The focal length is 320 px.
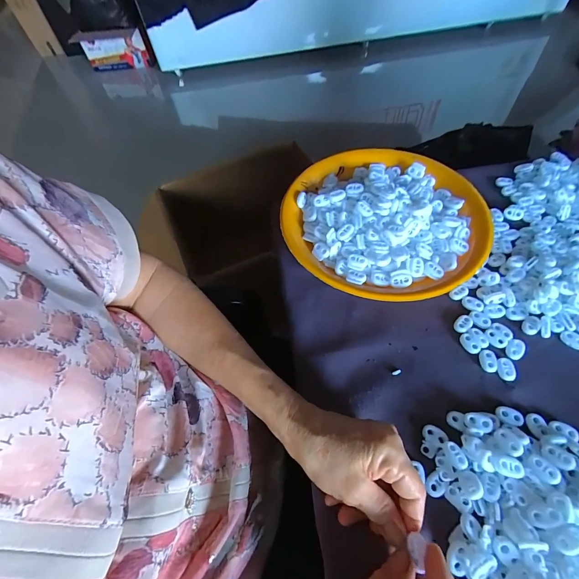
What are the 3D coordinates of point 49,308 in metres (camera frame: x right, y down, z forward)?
(-0.124, 0.010, 0.162)

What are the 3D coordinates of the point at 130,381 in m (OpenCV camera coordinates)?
(-0.105, 0.061, 0.208)

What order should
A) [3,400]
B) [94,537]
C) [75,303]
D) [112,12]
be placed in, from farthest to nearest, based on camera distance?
[112,12], [75,303], [94,537], [3,400]

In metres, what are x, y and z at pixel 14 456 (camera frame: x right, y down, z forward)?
(-0.120, 0.073, 0.138)

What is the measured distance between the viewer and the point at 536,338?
1.078 feet

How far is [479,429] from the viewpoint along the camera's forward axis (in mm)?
273

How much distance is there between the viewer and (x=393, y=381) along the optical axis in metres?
0.312

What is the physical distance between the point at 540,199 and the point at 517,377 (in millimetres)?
266

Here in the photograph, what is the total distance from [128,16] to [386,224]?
2.721 metres

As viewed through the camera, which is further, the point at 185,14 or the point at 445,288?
the point at 185,14

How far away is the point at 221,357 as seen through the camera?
0.275m

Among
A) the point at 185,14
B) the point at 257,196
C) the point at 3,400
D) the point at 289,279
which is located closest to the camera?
the point at 3,400

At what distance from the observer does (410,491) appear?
224mm

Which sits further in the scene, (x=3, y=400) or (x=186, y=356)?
(x=186, y=356)

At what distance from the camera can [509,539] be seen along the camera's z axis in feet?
0.762

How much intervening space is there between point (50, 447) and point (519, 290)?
431mm

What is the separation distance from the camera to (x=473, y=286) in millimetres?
363

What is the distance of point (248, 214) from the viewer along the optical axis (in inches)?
48.49

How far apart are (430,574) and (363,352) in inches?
6.84

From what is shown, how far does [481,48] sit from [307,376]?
8.731ft

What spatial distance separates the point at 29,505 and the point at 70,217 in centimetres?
17.4

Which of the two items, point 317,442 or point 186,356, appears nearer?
point 317,442

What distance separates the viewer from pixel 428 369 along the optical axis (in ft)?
1.042
